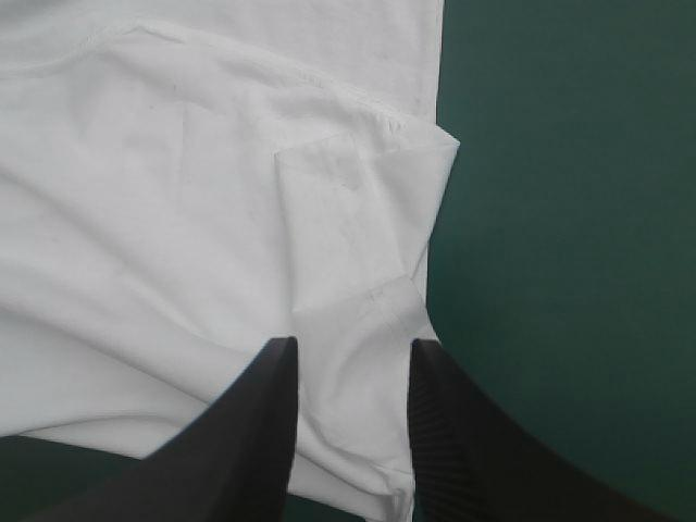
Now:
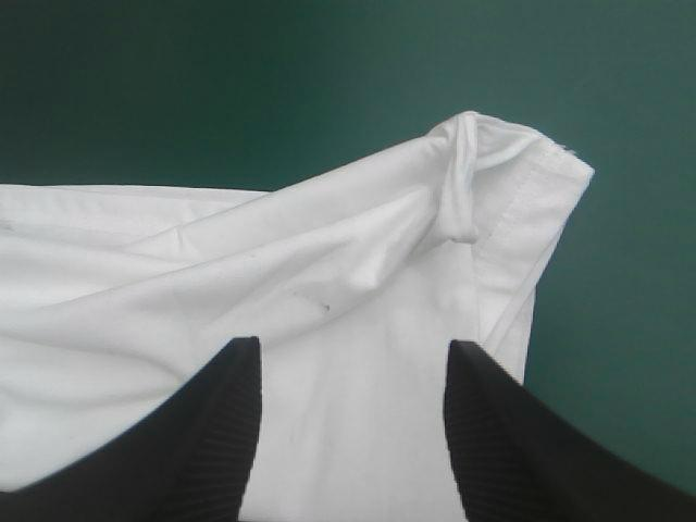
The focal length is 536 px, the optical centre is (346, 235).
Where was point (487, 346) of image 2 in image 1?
[416, 9]
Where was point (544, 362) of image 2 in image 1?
[460, 18]
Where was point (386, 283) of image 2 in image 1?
out of view
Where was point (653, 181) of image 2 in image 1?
out of view
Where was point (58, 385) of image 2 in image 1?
[47, 91]
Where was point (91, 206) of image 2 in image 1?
out of view
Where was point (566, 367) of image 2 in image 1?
[477, 19]
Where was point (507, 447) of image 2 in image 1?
on the gripper
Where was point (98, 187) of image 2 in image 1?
out of view
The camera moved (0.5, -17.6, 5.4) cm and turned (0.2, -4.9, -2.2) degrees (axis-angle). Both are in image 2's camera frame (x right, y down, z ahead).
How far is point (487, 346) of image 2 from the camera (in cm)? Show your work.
Match in image 1: (416, 9)
Lens distortion: small
Without the rotation = (416, 9) rotated by (-0.2, 4.9, 2.2) degrees = (472, 11)
Parallax in y = 11 − 346 = -335 px
Pixels from centre = 11 − 235 = -224 px
Depth = (focal length × move down − pixels from centre × move ahead) ÷ parallax = (536 × (-17.6) − (-224) × 5.4) ÷ (-335) = (-9433.6 − (-1209.6)) ÷ (-335) = -8224 ÷ (-335) = 24.5 cm
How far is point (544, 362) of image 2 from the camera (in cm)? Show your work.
Match in image 1: (460, 18)
Lens distortion: small
Without the rotation = (460, 18) rotated by (-0.2, 4.9, 2.2) degrees = (517, 21)
Parallax in y = 21 − 362 = -341 px
Pixels from centre = 21 − 235 = -214 px
Depth = (focal length × move down − pixels from centre × move ahead) ÷ parallax = (536 × (-17.6) − (-214) × 5.4) ÷ (-341) = (-9433.6 − (-1155.6)) ÷ (-341) = -8278 ÷ (-341) = 24.3 cm
